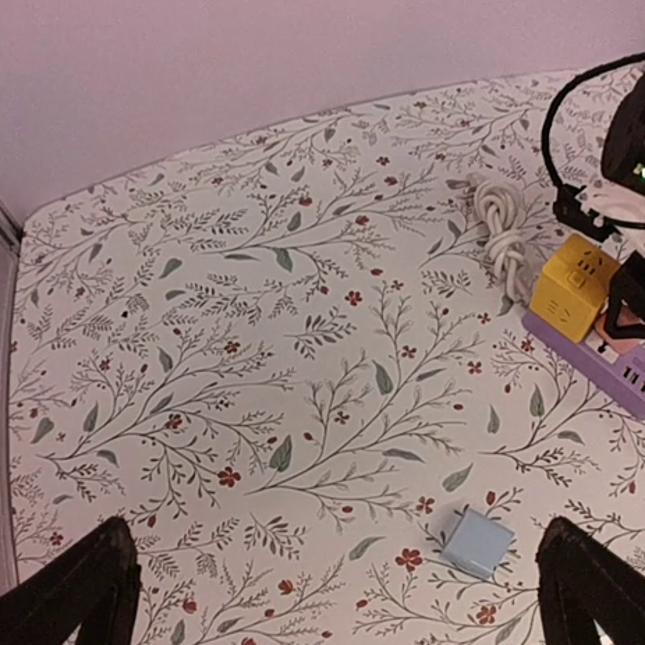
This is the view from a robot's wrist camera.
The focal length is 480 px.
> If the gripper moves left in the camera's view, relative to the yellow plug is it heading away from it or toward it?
away from it
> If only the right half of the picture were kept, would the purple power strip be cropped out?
no
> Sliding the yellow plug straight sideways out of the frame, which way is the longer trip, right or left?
left
